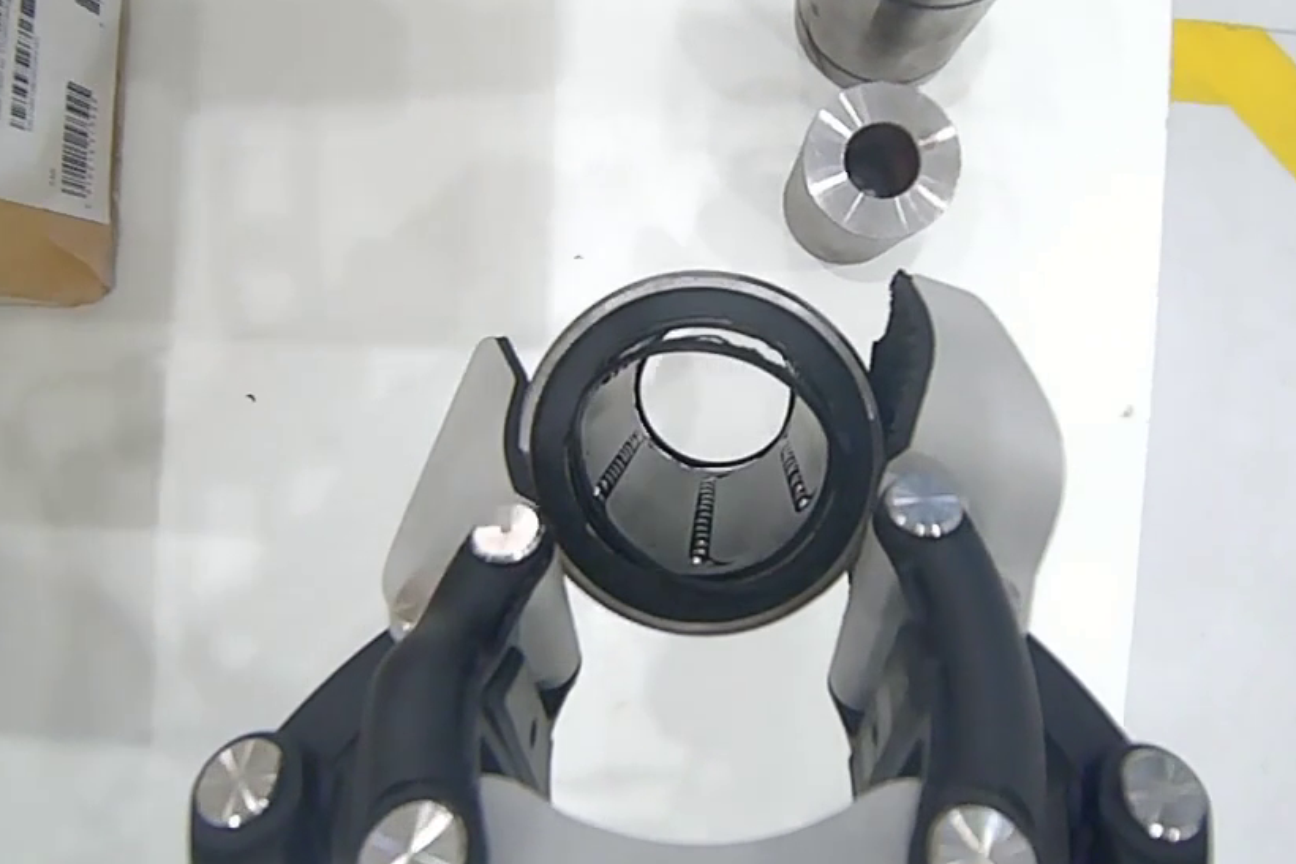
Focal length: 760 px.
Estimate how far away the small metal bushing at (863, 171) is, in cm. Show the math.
Actual size ≈ 3.6 cm
Endpoints: (803, 141), (942, 210)
Size in the image = √((942 - 803)² + (210 - 141)²) = 155 px
Distance = focal length × actual size / size in the image = 760 × 3.6 / 155 = 17.7 cm
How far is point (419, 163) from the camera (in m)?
0.227
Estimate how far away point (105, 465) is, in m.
0.225
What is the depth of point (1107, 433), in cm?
22.3
